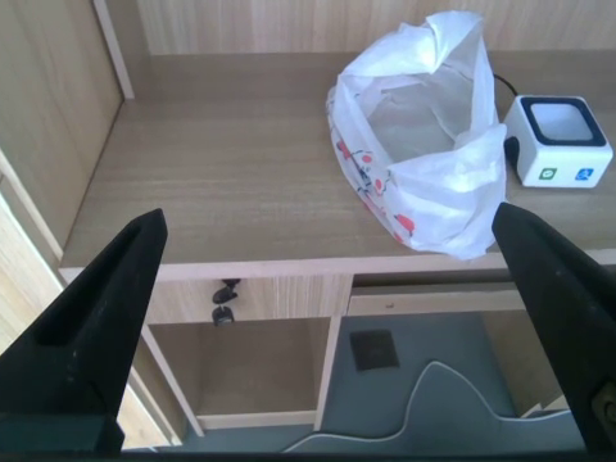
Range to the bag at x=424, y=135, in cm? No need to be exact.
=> 58 centimetres
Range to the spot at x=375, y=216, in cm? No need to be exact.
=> 47 centimetres
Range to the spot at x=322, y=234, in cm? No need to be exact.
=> 46 centimetres
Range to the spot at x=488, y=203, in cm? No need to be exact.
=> 39 centimetres
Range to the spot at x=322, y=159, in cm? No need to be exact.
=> 54 centimetres
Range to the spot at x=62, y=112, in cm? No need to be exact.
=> 43 centimetres
